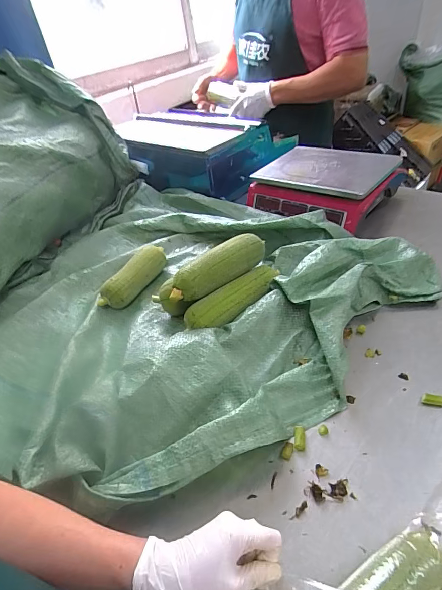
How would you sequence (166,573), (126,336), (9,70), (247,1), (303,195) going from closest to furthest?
(166,573) → (126,336) → (303,195) → (9,70) → (247,1)

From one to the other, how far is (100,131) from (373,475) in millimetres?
1018

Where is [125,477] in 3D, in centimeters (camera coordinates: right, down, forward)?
(-10.6, 20.4, 37.6)

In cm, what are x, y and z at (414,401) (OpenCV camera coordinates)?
(26.6, 14.7, 45.4)

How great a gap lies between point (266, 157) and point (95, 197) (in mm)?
489

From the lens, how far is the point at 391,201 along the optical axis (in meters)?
0.907

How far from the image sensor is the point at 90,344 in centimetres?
61.2

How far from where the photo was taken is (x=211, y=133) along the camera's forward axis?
41.71 inches

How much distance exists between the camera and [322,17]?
1028mm

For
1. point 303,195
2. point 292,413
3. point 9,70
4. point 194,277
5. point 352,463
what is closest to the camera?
point 352,463

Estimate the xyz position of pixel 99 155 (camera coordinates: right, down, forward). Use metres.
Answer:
(-0.332, -0.380, 1.013)

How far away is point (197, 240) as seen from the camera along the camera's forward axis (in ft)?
2.848

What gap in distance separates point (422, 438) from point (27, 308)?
2.328 ft

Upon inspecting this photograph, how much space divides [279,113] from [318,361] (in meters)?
0.948

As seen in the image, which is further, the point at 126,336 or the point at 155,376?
the point at 126,336

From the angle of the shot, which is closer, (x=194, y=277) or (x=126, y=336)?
(x=194, y=277)

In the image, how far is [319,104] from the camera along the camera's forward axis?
3.711 feet

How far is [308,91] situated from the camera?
3.505 ft

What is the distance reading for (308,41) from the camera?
3.533 ft

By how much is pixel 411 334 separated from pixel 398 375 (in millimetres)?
92

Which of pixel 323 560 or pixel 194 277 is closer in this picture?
pixel 323 560

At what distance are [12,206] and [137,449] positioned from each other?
569 mm

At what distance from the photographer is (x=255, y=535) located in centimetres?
30.3
